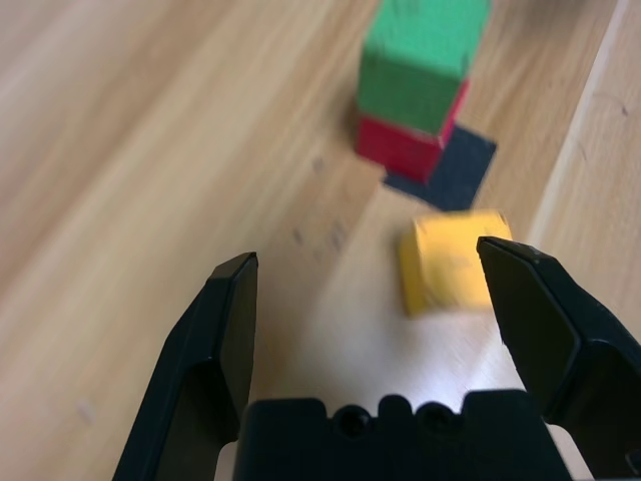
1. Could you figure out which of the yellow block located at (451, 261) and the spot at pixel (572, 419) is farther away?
yellow block located at (451, 261)
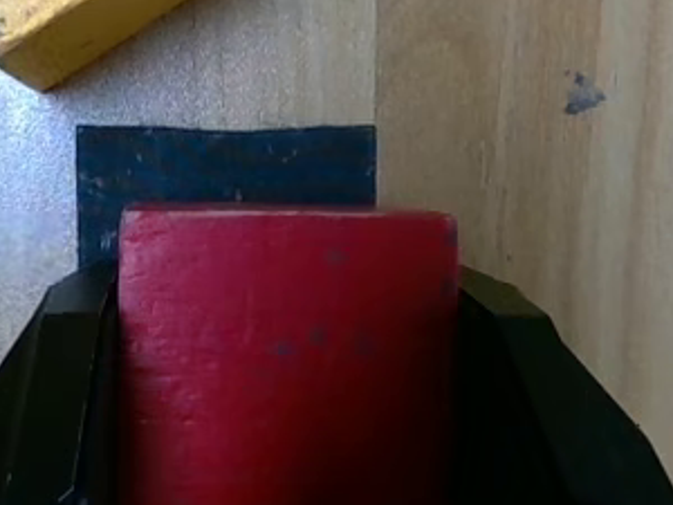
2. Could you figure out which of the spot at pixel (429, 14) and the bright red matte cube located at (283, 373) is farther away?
spot at pixel (429, 14)
